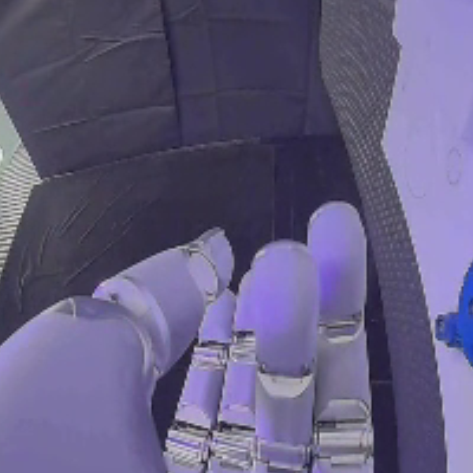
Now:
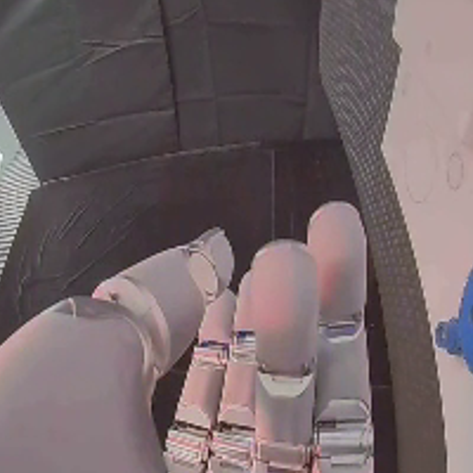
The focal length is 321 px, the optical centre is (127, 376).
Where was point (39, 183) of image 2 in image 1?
[40, 178]
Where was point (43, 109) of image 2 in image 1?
[44, 106]
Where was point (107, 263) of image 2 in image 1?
[108, 260]
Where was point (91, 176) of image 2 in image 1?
[91, 172]
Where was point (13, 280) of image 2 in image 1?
[13, 277]
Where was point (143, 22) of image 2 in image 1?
[143, 18]
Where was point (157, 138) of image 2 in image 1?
[158, 134]
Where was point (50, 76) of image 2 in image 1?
[51, 73]
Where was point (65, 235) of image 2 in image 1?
[66, 231]
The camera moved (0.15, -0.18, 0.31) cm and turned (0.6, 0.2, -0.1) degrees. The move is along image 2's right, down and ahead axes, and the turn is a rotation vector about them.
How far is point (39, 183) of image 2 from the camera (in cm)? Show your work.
In image 1: (40, 178)
Lens distortion: too large to triangulate
Depth by eye ≈ 133.6 cm
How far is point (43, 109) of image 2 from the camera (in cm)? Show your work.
In image 1: (44, 106)
Lens distortion: too large to triangulate
Depth by eye ≈ 108.6 cm
